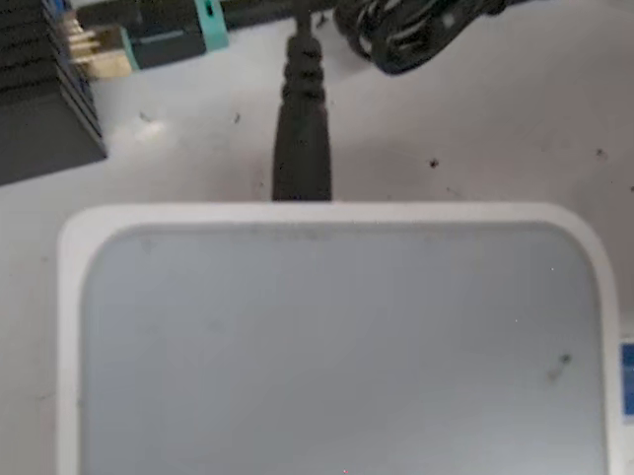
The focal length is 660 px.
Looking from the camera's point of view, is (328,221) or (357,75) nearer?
(328,221)

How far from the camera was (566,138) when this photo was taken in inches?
6.23

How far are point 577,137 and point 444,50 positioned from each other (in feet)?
0.122

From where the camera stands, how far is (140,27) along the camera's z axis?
0.150m

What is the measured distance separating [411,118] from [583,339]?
0.090 m

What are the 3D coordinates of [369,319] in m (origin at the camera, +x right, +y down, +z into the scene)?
(0.007, 0.010, 0.079)

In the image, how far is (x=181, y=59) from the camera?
0.516 ft

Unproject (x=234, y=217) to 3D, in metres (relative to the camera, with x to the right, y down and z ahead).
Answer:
(-0.010, -0.002, 0.082)

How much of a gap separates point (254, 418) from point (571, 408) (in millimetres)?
38

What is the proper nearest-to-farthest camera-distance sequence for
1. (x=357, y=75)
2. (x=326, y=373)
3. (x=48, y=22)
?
1. (x=326, y=373)
2. (x=48, y=22)
3. (x=357, y=75)

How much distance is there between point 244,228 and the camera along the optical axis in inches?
3.22

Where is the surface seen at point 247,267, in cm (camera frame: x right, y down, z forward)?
(-0.8, 0.4, 8.1)

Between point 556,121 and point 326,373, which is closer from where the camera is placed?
point 326,373

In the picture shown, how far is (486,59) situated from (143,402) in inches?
4.77

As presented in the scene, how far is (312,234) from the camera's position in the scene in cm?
8.2

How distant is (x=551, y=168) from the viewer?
0.156 metres

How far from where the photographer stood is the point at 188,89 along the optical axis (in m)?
0.164

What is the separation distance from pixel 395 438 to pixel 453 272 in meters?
0.020

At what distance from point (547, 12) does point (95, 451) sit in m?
0.144

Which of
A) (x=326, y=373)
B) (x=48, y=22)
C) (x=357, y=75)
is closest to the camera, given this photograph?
(x=326, y=373)

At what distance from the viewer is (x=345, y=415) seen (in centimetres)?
7.7

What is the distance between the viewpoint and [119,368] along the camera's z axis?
0.257 feet
